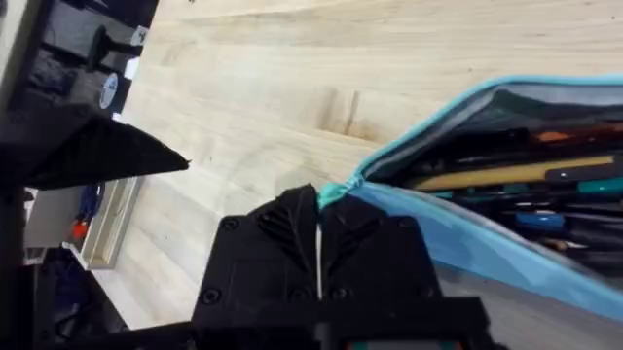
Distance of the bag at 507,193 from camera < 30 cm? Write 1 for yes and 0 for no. 1
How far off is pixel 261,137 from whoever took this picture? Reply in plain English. The range from the camera to pixel 261,137 is 43.2 cm.
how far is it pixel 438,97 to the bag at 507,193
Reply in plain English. The direct distance between pixel 438,97 and the bag at 507,193 works out to 11.6 cm.
